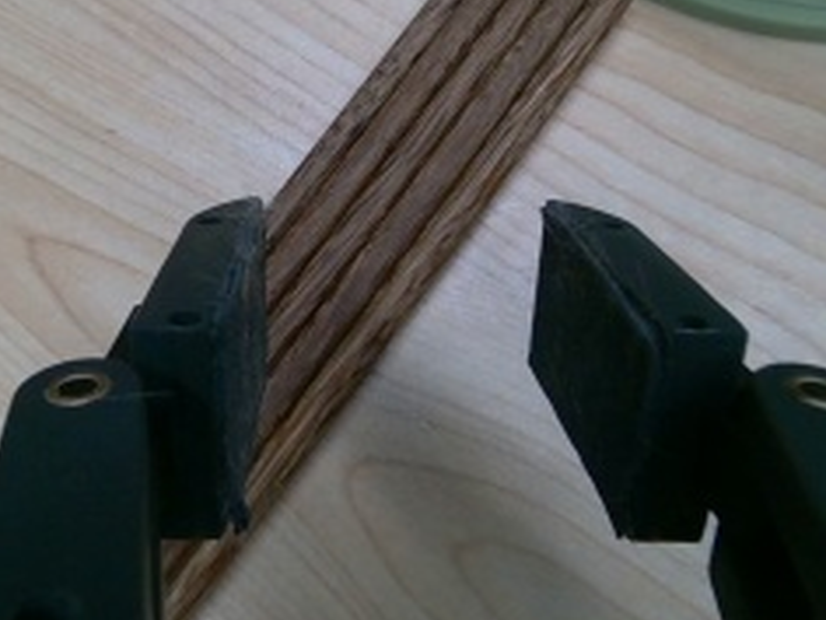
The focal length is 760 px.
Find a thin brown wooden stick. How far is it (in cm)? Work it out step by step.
Pixel: (386, 194)
Edges: (309, 158), (446, 256)
Apparent size = sqrt((446 - 309)**2 + (256 - 158)**2) = 168 px
Real size ~ 3.3 cm
Distance from the camera = focal length * real size / apparent size = 760 * 3.3 / 168 = 14.9 cm
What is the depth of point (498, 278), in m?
0.143
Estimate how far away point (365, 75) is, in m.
0.164
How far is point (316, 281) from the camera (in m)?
0.139
